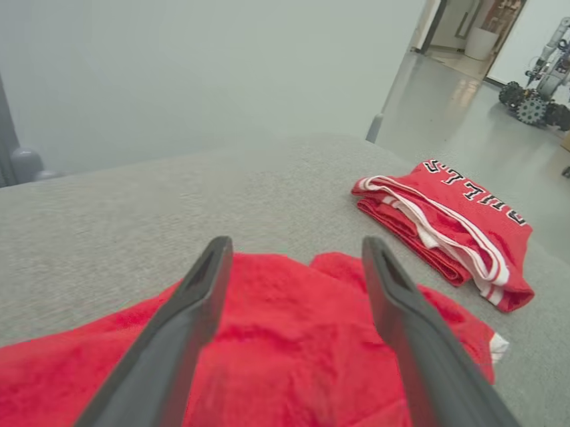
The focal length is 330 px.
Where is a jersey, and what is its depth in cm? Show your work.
Pixel: (447, 220)
Edges: (387, 175), (523, 277)
Size in pixels = √((523 - 387)² + (277 - 175)²) = 170 px
Actual size ≈ 16.1 cm
Distance = focal length · actual size / size in pixels = 330 · 16.1 / 170 = 31.3 cm
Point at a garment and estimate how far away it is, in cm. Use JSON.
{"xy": [287, 347], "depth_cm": 16.9}
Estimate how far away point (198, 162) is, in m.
0.367
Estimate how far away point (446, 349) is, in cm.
6.8
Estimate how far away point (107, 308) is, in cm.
19.8
